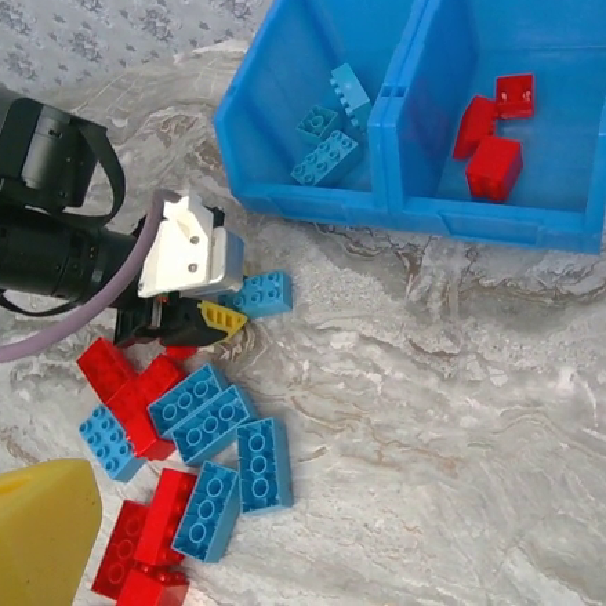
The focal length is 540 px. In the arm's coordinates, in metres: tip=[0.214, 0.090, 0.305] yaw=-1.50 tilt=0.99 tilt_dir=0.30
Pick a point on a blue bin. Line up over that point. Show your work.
Blue bin: pixel (403, 102)
Where the gripper would land: (516, 548)
Gap right in the picture ≈ -0.025 m
Gap up in the picture ≈ 0.279 m
Picture right, in the arm's axes = (cos(yaw), sin(yaw)) = (cos(-1.50), sin(-1.50)) = (0.071, -0.997)
Picture up, in the arm's axes = (-sin(yaw), cos(yaw)) = (0.997, 0.071)
Move = gap right * picture right + gap up * picture up = -0.025 * (0.071, -0.997) + 0.279 * (0.997, 0.071) = (0.276, 0.045) m
Target = tip + move = (0.214, 0.090) + (0.276, 0.045) = (0.490, 0.135) m
Distance to move = sqrt(0.276^2 + 0.045^2) = 0.280 m
Lined up to begin with (within 0.02 m)? 0.280 >= 0.02, so no
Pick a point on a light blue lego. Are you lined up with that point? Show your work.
Light blue lego: pixel (267, 291)
Where the gripper would land: (516, 548)
Gap right in the picture ≈ -0.174 m
Gap up in the picture ≈ 0.200 m
Picture right, in the arm's axes = (cos(yaw), sin(yaw)) = (cos(-1.50), sin(-1.50)) = (0.071, -0.997)
Picture up, in the arm's axes = (-sin(yaw), cos(yaw)) = (0.997, 0.071)
Move = gap right * picture right + gap up * picture up = -0.174 * (0.071, -0.997) + 0.200 * (0.997, 0.071) = (0.187, 0.188) m
Target = tip + move = (0.214, 0.090) + (0.187, 0.188) = (0.401, 0.278) m
Distance to move = sqrt(0.187^2 + 0.188^2) = 0.265 m
Lined up (within 0.02 m)? 0.265 >= 0.02, so no
